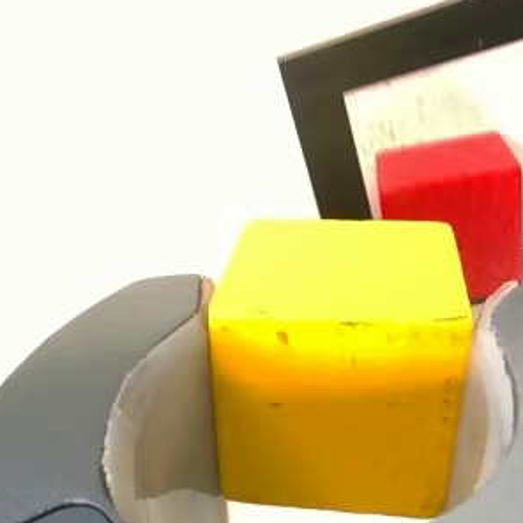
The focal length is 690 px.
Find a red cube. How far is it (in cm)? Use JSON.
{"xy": [462, 182], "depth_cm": 20.1}
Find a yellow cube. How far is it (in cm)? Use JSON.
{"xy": [361, 407], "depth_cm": 10.4}
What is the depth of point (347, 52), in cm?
22.3
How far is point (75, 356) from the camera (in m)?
0.097
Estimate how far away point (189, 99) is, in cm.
23.9
